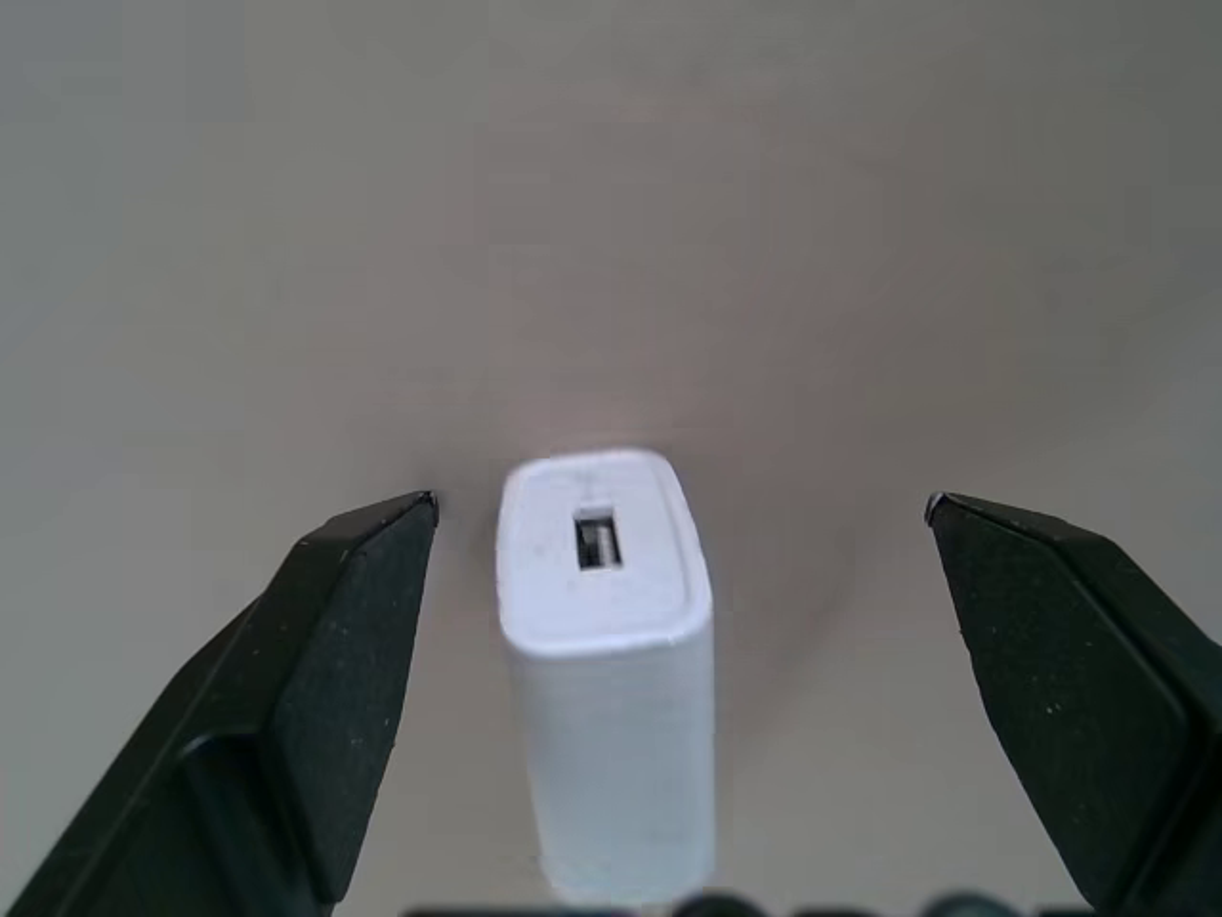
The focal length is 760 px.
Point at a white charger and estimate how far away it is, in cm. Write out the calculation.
Location: (606, 667)
Edges: (518, 690), (713, 668)
Apparent span = √((713 − 518)² + (690 − 668)²) = 196 px
Physical span ≈ 2.3 cm
Depth = focal length × physical span / apparent span = 760 × 2.3 / 196 = 8.9 cm
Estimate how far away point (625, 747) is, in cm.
8.9
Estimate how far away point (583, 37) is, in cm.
8.6
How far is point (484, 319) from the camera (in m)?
0.10
